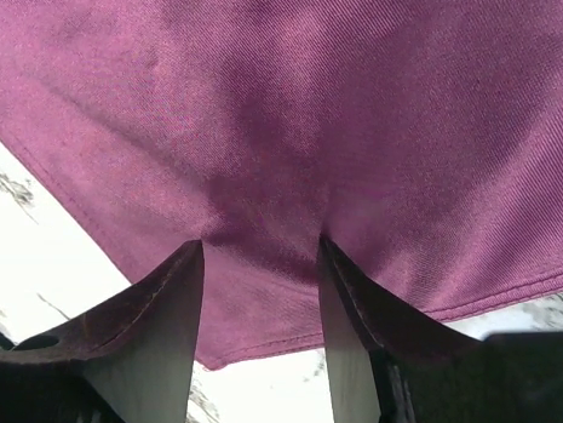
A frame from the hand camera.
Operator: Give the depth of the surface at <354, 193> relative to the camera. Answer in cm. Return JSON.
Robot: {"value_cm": 13.3}
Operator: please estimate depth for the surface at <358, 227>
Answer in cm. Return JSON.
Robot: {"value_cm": 14.0}
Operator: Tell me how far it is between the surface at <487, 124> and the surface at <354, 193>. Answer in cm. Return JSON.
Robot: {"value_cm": 3.9}
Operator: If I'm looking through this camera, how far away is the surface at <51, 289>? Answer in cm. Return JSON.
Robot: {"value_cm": 21.9}
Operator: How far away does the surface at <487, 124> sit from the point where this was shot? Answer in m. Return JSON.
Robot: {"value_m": 0.110}
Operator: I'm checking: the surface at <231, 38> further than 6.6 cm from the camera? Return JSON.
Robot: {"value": true}
